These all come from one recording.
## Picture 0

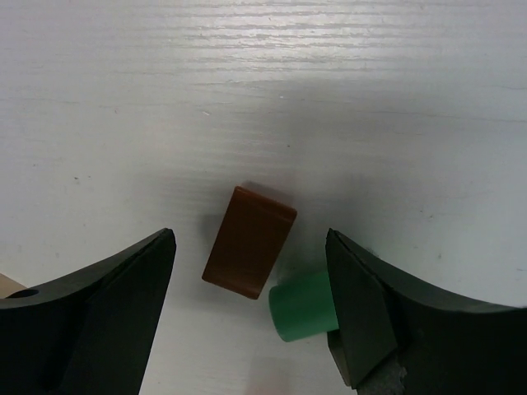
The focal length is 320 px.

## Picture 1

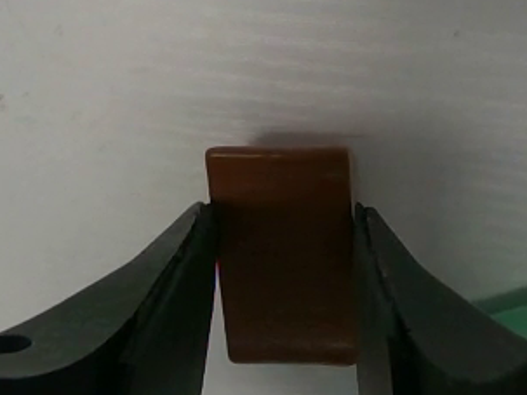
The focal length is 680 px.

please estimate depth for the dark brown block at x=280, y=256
The camera is 15.0 cm from the dark brown block at x=280, y=256.
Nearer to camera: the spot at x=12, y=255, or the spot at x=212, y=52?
Going with the spot at x=212, y=52.
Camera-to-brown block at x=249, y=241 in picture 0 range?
About 15.1 cm from the camera.
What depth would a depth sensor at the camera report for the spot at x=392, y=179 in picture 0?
Its depth is about 15.8 cm.
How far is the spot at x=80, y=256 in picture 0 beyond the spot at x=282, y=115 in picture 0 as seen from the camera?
It's 4.1 cm deeper.
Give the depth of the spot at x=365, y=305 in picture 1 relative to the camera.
Somewhere near 11.9 cm.
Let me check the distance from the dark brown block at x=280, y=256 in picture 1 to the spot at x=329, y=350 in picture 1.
Just about 2.5 cm.
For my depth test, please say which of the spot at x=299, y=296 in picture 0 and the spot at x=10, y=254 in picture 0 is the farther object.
The more distant is the spot at x=10, y=254 in picture 0.
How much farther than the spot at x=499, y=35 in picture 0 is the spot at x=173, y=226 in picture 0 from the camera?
Approximately 4.8 cm.
